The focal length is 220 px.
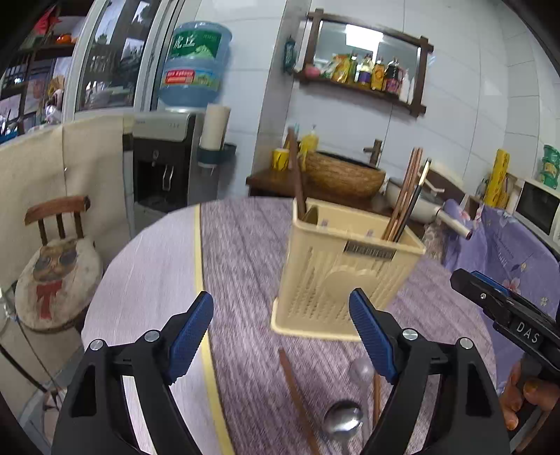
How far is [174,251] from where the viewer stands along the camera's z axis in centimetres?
34.5

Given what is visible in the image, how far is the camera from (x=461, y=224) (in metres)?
0.604

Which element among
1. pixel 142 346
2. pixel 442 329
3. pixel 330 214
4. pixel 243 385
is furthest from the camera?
pixel 442 329

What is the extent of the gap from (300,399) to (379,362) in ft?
0.532

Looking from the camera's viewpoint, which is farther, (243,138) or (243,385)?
(243,138)

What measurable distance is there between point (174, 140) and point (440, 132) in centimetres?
138.0

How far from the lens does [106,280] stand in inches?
9.66

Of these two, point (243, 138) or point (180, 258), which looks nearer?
point (180, 258)

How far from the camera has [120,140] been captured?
64.8 cm

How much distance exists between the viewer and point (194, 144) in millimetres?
691

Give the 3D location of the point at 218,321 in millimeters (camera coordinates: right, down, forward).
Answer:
(-79, 110, 249)

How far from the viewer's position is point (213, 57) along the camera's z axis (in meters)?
0.583

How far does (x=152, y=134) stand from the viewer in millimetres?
646

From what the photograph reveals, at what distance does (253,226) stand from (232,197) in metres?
0.575

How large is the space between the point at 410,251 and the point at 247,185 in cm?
79.1

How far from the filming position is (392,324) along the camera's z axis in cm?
7.8

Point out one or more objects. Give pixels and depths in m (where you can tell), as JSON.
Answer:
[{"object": "water dispenser", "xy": [165, 165]}, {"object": "loose brown chopstick", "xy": [298, 396], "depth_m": 0.179}, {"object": "cream slotted utensil holder", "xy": [347, 277], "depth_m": 0.200}, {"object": "metal spoon", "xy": [343, 420]}, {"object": "clear spoon", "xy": [362, 371]}, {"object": "single brown stick", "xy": [296, 182], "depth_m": 0.221}]

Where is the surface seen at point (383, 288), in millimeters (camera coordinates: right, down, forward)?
(111, 57, 209)
